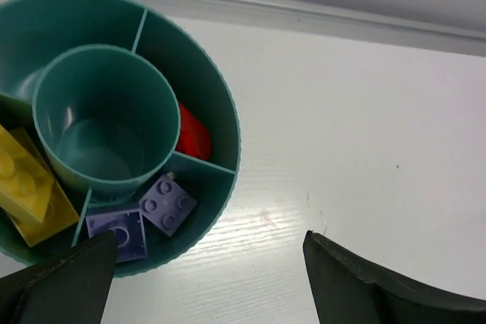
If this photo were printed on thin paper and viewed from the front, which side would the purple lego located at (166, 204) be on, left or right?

left

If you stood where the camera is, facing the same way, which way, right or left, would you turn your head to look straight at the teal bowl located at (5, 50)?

left

